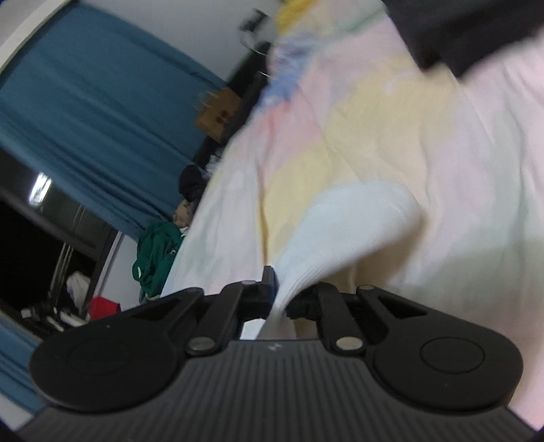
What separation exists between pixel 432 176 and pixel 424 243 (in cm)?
6.1

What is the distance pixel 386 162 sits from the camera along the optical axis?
24.0 cm

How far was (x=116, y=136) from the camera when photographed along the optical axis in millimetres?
1377

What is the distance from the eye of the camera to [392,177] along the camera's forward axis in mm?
223

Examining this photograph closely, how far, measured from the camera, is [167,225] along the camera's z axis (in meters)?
1.369

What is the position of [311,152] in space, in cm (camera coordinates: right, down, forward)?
(5.2, -9.0, 36.6)

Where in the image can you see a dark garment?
[466,30]

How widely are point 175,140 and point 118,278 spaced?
1016 mm

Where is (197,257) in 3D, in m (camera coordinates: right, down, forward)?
(-0.162, 0.092, 0.496)

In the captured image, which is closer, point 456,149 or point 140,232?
point 456,149

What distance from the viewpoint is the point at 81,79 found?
118.6 cm

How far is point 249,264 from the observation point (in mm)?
348

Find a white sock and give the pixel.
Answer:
[343, 231]

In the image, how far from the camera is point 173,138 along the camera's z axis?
62.71 inches

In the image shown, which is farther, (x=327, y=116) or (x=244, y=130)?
(x=244, y=130)

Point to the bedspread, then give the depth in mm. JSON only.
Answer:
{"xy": [424, 143], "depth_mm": 205}

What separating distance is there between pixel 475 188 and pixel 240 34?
1647mm

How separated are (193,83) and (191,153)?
579mm

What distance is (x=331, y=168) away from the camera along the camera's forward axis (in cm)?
31.2

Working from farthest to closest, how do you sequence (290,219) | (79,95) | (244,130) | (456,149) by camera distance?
1. (79,95)
2. (244,130)
3. (290,219)
4. (456,149)
